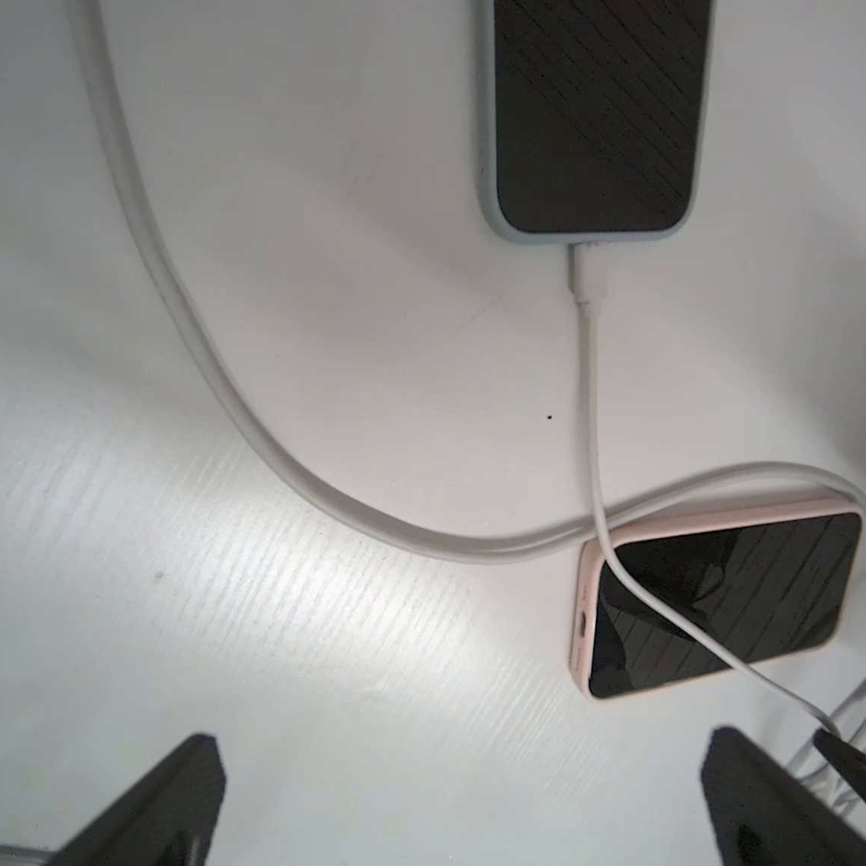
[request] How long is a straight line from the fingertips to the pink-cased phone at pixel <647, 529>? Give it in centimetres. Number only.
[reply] 14.0
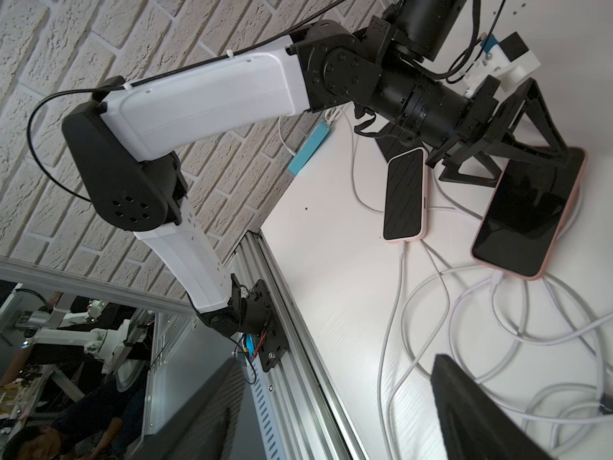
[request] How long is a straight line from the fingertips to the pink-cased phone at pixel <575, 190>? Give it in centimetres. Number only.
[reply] 33.3
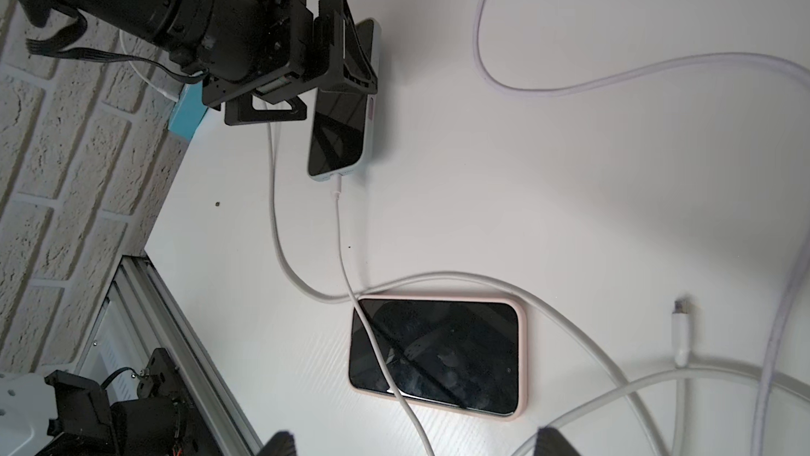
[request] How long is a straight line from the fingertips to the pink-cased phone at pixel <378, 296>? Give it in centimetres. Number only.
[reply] 23.0
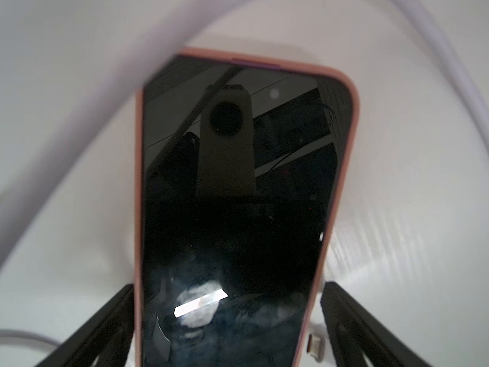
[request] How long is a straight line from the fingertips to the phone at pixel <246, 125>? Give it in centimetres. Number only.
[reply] 7.1
